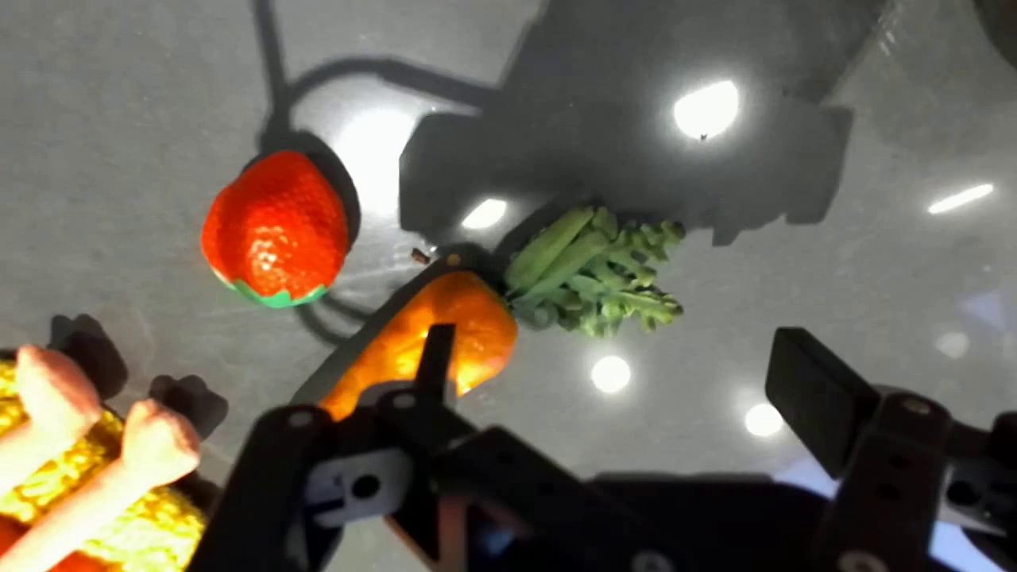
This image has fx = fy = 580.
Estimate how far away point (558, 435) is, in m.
0.268
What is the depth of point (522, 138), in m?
0.213
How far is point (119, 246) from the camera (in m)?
0.217
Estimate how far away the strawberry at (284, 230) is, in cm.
18.4
